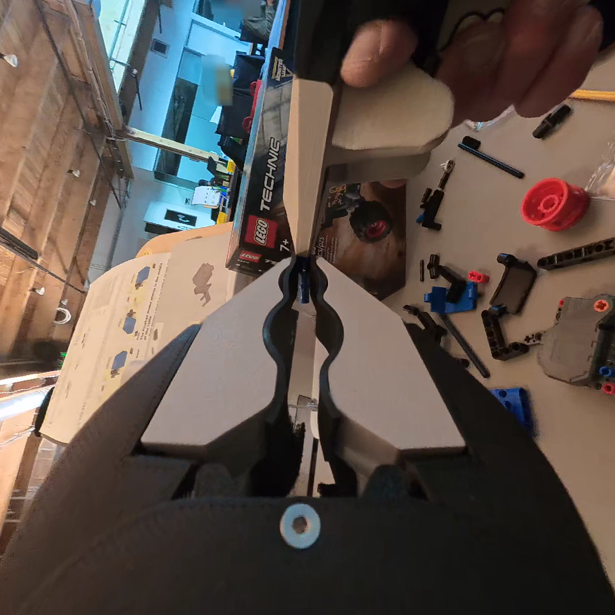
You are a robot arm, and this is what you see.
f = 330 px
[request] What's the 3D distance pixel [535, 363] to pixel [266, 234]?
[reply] approx. 0.244 m
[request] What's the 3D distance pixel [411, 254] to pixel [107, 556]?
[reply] approx. 0.374 m
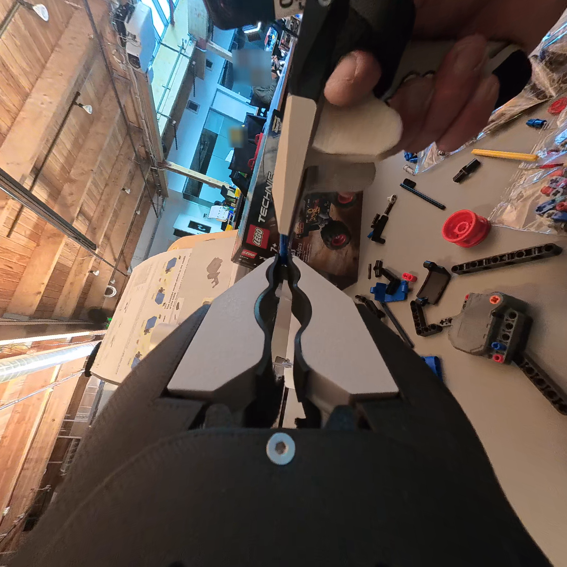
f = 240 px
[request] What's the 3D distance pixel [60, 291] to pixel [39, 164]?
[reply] approx. 2.422 m
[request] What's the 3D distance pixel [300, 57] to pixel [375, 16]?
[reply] approx. 0.034 m
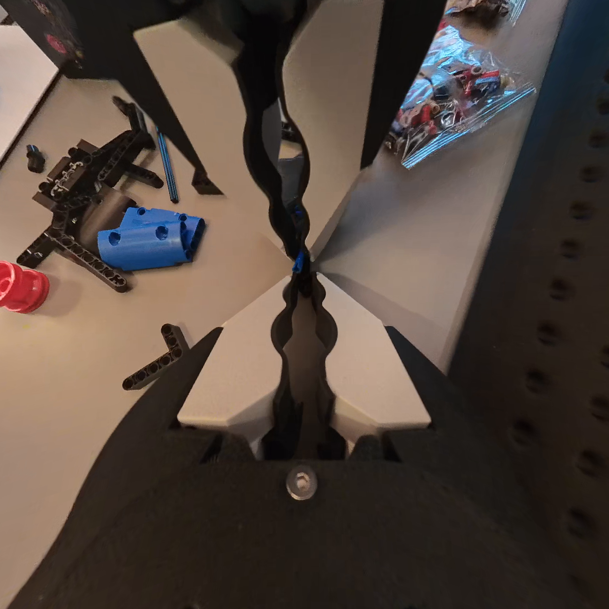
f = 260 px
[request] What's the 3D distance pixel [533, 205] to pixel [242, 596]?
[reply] approx. 0.184 m
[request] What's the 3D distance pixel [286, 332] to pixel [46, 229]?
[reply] approx. 0.201 m
